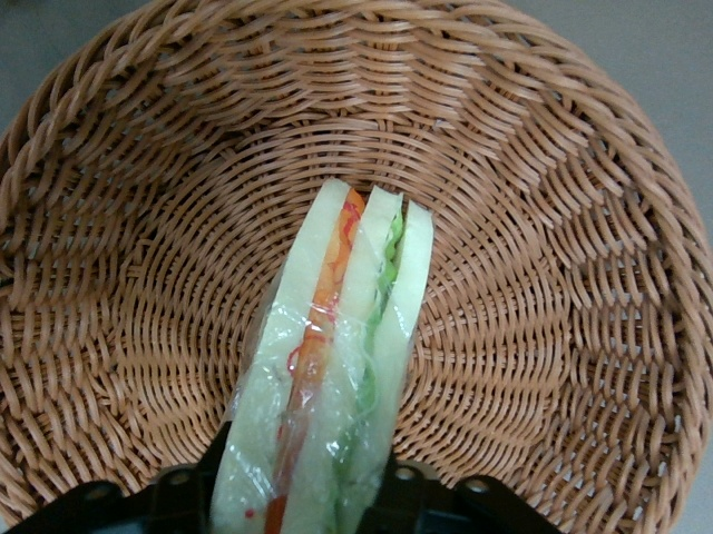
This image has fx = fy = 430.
From where this photo was taken, how far away is the sandwich @ (347, 334)? I need it in millimetres.
approximately 128 mm

Of the two, point (544, 170) and point (528, 79), which one is farther back?
point (544, 170)

Point (572, 295) — depth? I need it in millimetres.
approximately 195 mm

Could you work out the distance between the sandwich @ (347, 334) and point (84, 37)? I need it in millimetres.
approximately 187 mm

I want to know how far point (564, 357) is from the camera. I need it in millimetres.
approximately 206 mm

